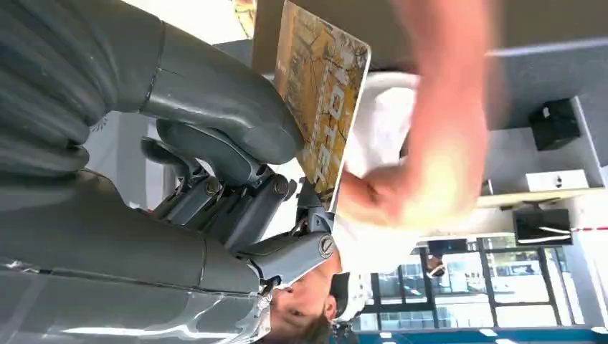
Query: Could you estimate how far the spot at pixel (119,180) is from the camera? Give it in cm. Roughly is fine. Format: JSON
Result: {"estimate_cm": 123}
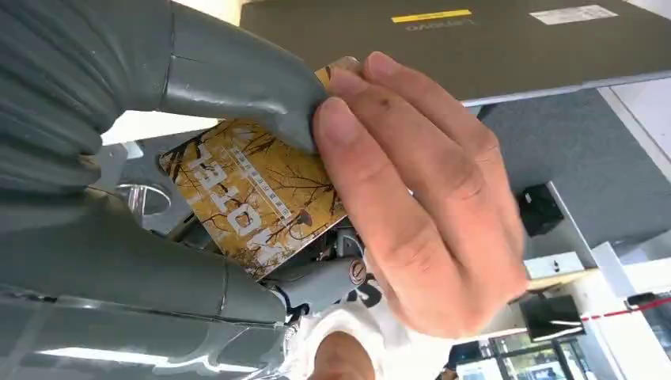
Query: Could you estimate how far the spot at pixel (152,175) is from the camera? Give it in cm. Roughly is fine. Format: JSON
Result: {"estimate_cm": 186}
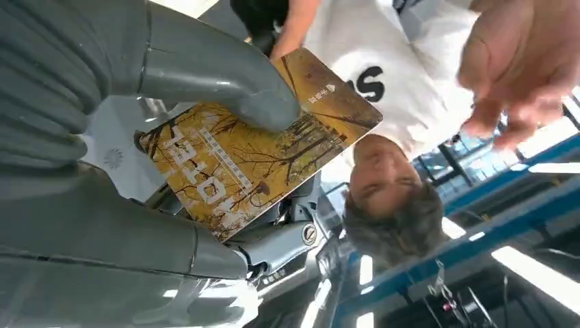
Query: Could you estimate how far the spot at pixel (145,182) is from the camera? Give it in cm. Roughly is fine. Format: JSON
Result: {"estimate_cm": 126}
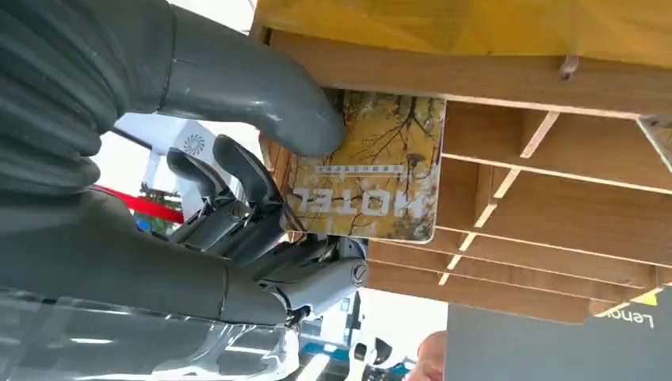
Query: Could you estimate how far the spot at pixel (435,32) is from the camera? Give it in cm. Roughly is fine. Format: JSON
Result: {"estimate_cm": 12}
